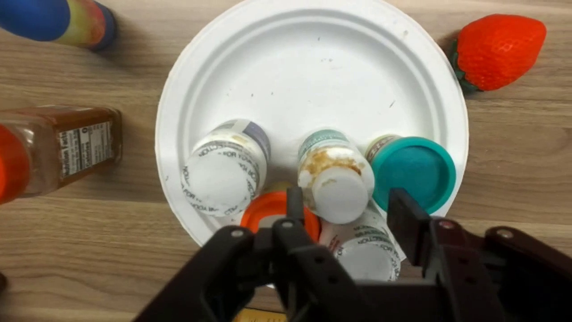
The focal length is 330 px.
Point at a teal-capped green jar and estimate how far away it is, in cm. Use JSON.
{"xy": [412, 163], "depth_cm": 20.1}
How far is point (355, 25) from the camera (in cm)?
21.4
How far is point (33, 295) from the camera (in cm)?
28.9
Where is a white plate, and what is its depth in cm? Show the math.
Pixel: (300, 65)
Opposite edges: (156, 130), (462, 94)
Apparent size = sqrt((462 - 156)^2 + (130 - 94)^2) = 308 px
Real size: about 20.9 cm
Depth = focal length * real size / apparent size = 330 * 20.9 / 308 = 22.4 cm
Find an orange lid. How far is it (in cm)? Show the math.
Pixel: (14, 162)
Opposite edges: (14, 135), (14, 198)
Apparent size = 198 - 135 = 63 px
Real size: about 3.0 cm
Depth = focal length * real size / apparent size = 330 * 3.0 / 63 = 15.7 cm
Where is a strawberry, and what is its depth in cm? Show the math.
Pixel: (499, 41)
Opposite edges: (486, 16), (513, 81)
Apparent size = sqrt((513 - 486)^2 + (81 - 16)^2) = 70 px
Real size: about 4.3 cm
Depth = focal length * real size / apparent size = 330 * 4.3 / 70 = 20.3 cm
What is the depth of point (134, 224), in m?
0.269
